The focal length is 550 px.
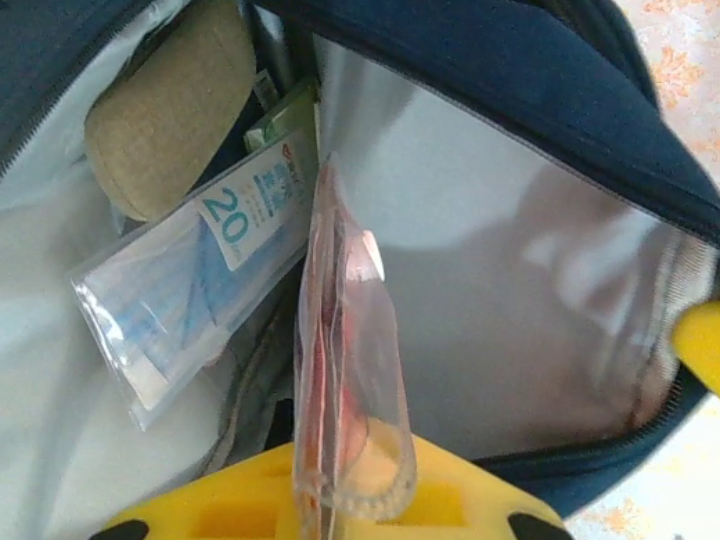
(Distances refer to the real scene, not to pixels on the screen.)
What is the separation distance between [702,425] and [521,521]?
669 millimetres

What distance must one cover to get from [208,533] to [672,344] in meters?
0.139

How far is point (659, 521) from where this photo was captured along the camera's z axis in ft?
2.163

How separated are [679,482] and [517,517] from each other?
2.298 ft

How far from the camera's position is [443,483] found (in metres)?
0.073

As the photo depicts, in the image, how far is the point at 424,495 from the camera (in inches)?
2.83

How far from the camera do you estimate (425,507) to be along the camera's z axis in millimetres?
71

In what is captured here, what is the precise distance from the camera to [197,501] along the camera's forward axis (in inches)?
2.71

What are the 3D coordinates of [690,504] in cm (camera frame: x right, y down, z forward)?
(36.9, 26.3, 64.3)

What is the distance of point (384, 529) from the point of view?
0.202 feet

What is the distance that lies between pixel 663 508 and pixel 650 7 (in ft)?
1.794

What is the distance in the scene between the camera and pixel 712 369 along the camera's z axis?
0.148 meters

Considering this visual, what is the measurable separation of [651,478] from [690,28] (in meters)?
0.486

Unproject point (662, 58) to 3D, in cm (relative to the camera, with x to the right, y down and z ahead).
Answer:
(29.9, -21.0, 55.1)

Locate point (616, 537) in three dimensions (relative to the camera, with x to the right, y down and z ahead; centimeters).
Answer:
(30.6, 32.0, 68.1)

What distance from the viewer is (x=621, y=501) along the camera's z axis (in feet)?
2.199

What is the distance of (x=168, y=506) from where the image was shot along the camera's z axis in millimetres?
67
